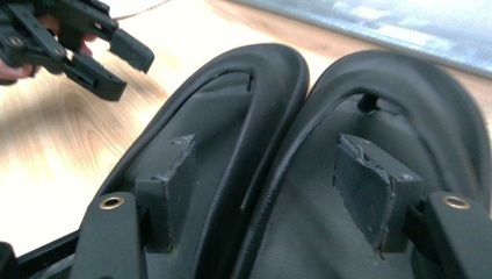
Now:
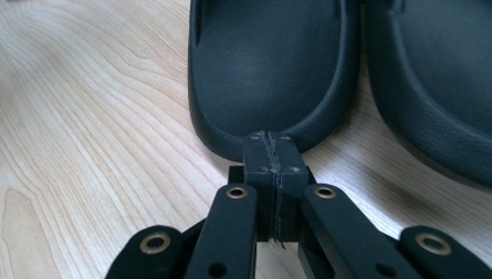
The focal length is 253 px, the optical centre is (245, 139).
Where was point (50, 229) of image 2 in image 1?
hidden
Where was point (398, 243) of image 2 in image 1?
on the gripper
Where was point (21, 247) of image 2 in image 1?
hidden
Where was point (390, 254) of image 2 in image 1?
on the gripper
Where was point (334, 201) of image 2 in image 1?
on the gripper
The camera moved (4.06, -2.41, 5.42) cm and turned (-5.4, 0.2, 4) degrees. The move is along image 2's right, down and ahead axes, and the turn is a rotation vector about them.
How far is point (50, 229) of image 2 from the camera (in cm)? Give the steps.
Match in image 1: hidden, so can't triangulate
Estimated depth ~ 14.4 cm
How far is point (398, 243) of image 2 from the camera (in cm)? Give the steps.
Match in image 1: it moves with the camera, so can't triangulate
Estimated depth ~ 5.7 cm
